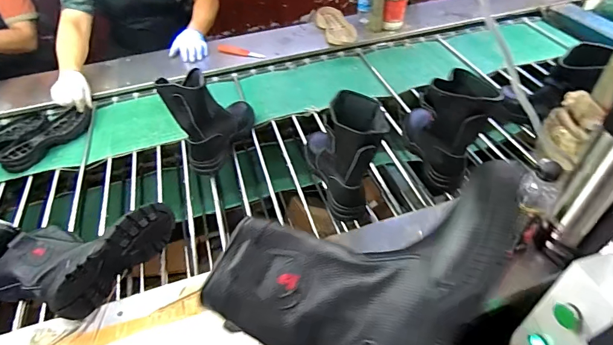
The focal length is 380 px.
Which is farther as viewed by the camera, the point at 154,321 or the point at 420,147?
the point at 420,147

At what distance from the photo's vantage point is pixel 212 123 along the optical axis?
98.3 cm

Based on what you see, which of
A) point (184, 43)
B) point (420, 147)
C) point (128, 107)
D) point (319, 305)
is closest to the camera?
point (319, 305)

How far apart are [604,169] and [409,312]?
0.523 m

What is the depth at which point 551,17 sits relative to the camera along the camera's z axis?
1640 millimetres

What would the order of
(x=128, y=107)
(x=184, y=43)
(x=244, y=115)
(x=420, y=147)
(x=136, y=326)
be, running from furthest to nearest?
(x=184, y=43), (x=128, y=107), (x=244, y=115), (x=420, y=147), (x=136, y=326)

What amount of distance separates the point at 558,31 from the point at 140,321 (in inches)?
73.11

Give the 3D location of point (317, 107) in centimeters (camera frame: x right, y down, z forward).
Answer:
(3.4, -21.2, 122.0)

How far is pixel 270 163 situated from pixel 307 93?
0.310m

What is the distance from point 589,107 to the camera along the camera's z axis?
74.8cm

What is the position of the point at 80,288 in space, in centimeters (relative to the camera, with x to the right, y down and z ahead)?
(-42.4, 21.7, 70.7)

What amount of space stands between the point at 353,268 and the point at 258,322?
121 mm

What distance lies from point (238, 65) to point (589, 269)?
1210mm

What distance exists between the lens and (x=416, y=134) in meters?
1.042

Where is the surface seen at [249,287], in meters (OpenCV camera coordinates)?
(-0.063, 0.127, 0.415)

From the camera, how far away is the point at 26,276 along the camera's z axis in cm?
75.1

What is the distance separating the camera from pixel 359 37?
57.95 inches

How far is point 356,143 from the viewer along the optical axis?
2.421ft

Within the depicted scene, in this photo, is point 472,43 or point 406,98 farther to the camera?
point 472,43

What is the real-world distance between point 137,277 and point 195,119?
22.48 inches

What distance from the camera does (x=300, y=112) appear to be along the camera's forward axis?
1219mm

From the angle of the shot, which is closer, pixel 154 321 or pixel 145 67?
pixel 154 321

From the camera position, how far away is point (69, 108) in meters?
1.200
